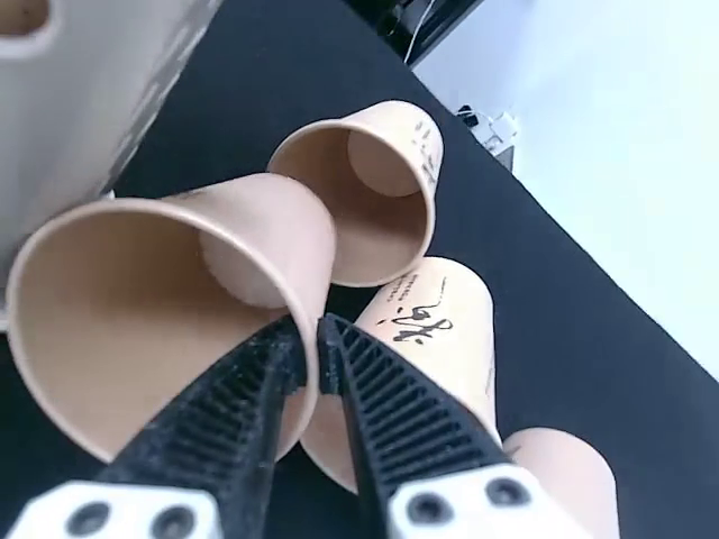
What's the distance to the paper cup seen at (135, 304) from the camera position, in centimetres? 16.6 cm
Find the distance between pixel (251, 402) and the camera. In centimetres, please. 10.3 cm
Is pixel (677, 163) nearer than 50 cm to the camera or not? no
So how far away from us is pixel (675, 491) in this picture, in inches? 14.7 in
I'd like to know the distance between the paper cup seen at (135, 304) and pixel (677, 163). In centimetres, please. 90.5 cm
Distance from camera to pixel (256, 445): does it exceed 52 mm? yes
